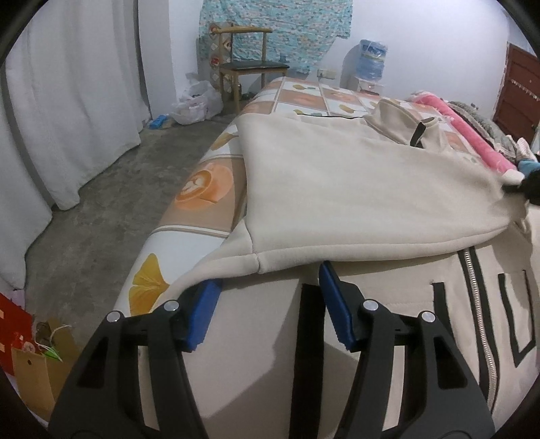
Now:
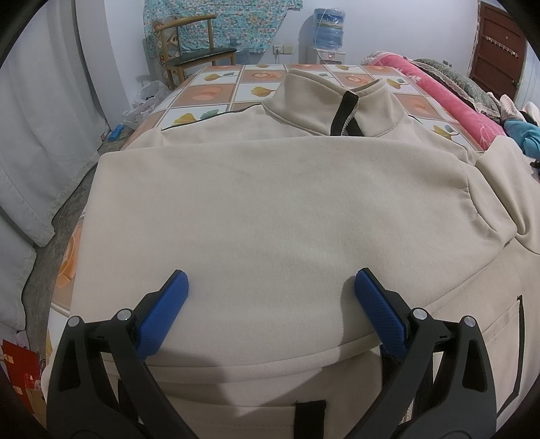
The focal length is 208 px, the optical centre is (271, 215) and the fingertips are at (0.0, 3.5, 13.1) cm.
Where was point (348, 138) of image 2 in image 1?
[424, 150]
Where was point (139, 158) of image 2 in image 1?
[293, 125]
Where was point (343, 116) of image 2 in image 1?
[416, 137]
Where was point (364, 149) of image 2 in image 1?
[432, 159]
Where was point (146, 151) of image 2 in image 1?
[296, 122]
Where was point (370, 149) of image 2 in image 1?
[434, 159]
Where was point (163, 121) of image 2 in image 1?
[278, 109]
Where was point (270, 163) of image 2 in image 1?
[386, 154]
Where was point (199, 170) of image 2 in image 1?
[344, 147]
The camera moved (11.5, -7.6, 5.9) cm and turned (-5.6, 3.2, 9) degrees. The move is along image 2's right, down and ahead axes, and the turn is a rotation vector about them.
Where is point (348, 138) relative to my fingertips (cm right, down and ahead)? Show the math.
In image 1: (424, 150)
Lens distortion: too large to triangulate
Depth ≈ 16.3 cm
Right of the camera ≈ 6.7 cm
Down from the camera ≈ -6.6 cm
Offset = (right, down, depth) - fingertips = (6.7, -6.6, 16.3) - (0.0, 3.5, 13.1) = (6.7, -10.1, 3.2) cm
Between the fingers? no
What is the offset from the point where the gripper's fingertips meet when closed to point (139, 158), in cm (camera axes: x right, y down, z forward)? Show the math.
In image 1: (293, 125)
Lens distortion: too large to triangulate
Depth ≈ 16.0 cm
Right of the camera ≈ -12.3 cm
Down from the camera ≈ -5.3 cm
Offset = (right, down, depth) - fingertips = (-12.3, -5.3, 16.0) - (0.0, 3.5, 13.1) = (-12.3, -8.8, 2.9) cm
Between the fingers? no
